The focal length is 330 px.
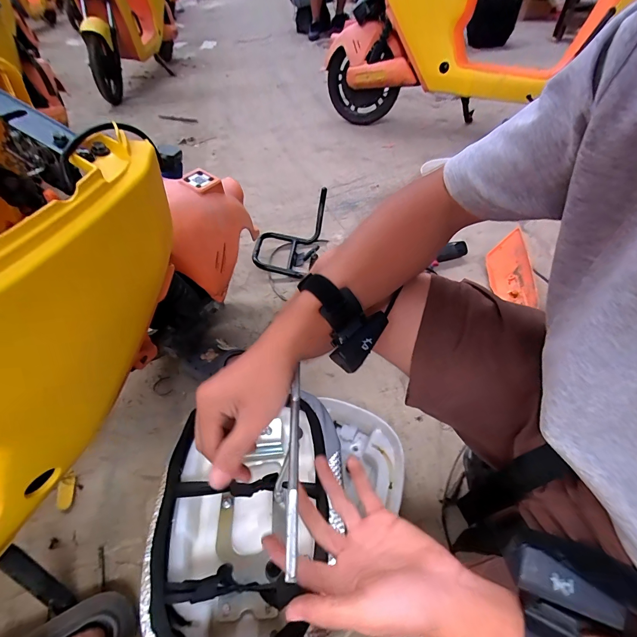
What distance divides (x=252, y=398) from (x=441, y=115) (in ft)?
7.446

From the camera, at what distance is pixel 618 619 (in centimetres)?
22.8

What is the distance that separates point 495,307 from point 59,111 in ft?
6.983

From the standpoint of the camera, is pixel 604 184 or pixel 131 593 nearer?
pixel 604 184

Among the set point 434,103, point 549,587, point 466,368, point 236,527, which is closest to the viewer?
point 549,587

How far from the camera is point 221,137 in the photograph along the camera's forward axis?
198.8 centimetres

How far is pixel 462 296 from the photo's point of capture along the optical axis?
0.392 meters

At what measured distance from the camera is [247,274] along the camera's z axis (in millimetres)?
1063

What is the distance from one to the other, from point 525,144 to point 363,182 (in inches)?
51.73

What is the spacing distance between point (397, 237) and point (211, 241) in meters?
0.398

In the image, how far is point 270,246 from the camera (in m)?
1.129

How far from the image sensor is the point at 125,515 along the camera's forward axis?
612 millimetres

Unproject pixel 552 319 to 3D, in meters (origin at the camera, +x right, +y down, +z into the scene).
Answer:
(0.208, 0.001, 0.296)

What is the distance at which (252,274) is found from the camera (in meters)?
1.054

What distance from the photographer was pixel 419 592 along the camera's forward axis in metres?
0.248

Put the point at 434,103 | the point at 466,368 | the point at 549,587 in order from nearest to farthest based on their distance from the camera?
the point at 549,587, the point at 466,368, the point at 434,103

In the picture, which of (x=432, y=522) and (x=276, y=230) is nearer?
(x=432, y=522)

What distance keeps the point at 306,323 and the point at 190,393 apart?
0.562m

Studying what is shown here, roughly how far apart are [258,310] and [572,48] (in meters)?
1.567

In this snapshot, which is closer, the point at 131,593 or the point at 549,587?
the point at 549,587

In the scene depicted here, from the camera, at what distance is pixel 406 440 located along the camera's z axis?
68.3cm

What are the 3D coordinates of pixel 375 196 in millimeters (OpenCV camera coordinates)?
(234, -504, 1380)

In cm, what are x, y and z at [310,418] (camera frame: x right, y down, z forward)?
(-1.2, 15.9, 52.9)
